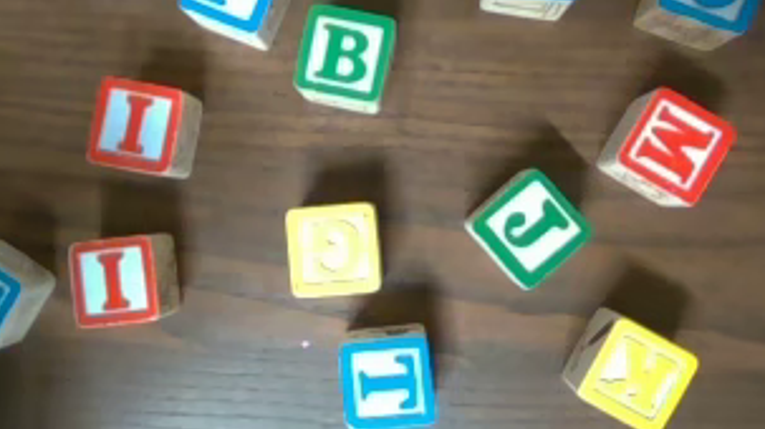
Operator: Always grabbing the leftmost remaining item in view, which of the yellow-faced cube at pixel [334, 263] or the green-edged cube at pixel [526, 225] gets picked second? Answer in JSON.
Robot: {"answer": "the green-edged cube"}
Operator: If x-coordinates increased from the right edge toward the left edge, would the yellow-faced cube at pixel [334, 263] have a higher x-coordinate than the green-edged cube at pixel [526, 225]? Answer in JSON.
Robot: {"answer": "yes"}
